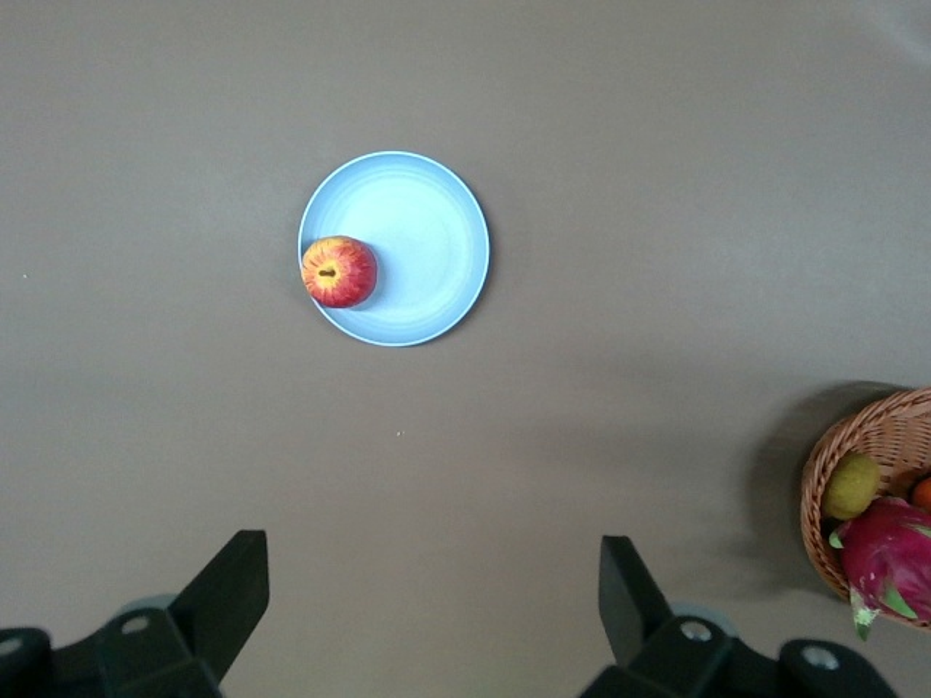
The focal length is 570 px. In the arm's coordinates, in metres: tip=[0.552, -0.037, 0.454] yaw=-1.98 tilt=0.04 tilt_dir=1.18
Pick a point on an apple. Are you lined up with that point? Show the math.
Apple: at (338, 265)
Spot straight below the gripper: (476, 375)
Offset right in the image ≈ -0.132 m
Offset up in the image ≈ 0.117 m
Image right, in the arm's axes = (cos(yaw), sin(yaw)) = (cos(-1.98), sin(-1.98)) = (-0.398, -0.917)
Image up, in the arm's axes = (-sin(yaw), cos(yaw)) = (0.917, -0.398)
Move = offset right * image right + offset up * image up = -0.132 * (-0.398, -0.917) + 0.117 * (0.917, -0.398) = (0.160, 0.074) m
Target = tip + move = (0.552, -0.037) + (0.160, 0.074) = (0.712, 0.037) m
Length of the move = sqrt(0.160^2 + 0.074^2) = 0.176 m
Lined up (within 0.02 m)? 0.176 >= 0.02, so no
